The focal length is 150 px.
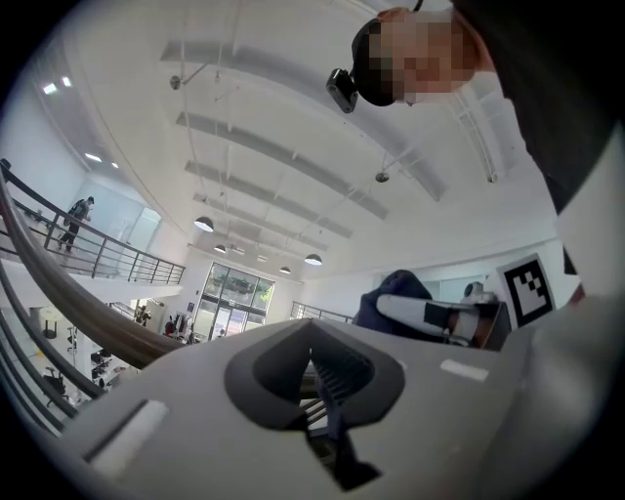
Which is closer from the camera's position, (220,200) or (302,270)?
(220,200)

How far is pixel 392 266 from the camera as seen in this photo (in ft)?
9.668

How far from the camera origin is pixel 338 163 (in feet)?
8.303

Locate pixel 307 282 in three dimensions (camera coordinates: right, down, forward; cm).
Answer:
(-13.9, 154.7, 669.7)

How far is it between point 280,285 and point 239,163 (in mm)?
5524

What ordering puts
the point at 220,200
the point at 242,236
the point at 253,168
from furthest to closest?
1. the point at 242,236
2. the point at 220,200
3. the point at 253,168

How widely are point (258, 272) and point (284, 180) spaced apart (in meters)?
4.800

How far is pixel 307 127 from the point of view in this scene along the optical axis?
6.543 ft

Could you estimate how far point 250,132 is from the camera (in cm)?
219.4

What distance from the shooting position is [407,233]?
279.4 cm

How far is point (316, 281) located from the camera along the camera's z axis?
596.5cm

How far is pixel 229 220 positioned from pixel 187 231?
1843mm

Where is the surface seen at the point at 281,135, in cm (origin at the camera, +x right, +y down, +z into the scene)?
(-49.6, -199.7, 220.3)

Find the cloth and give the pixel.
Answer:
(395,292)

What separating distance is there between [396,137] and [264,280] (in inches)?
283.97

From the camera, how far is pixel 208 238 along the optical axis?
593.3 centimetres

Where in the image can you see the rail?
(89, 315)

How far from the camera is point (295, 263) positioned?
23.869 ft
